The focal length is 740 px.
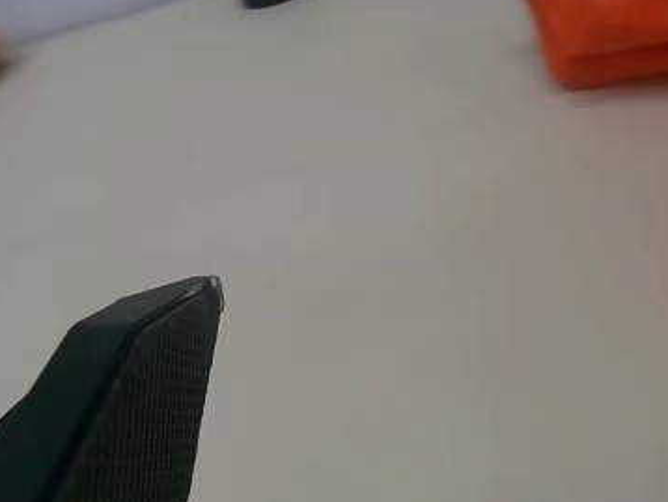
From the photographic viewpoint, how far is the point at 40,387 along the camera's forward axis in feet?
0.239

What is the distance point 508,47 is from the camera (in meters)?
0.375

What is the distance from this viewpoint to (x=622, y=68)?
0.297m

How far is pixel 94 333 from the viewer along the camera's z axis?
8.0cm

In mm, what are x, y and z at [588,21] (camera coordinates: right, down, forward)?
(104, -94, 291)

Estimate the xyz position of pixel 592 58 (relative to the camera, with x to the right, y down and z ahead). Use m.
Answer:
(0.109, -0.081, 0.300)

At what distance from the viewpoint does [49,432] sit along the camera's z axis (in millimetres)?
67

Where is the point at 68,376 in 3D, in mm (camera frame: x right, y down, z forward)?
(-25, 12, 74)

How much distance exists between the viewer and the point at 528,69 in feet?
1.149

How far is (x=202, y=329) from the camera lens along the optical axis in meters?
0.100

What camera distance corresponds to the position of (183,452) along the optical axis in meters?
0.091

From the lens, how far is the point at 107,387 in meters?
0.071
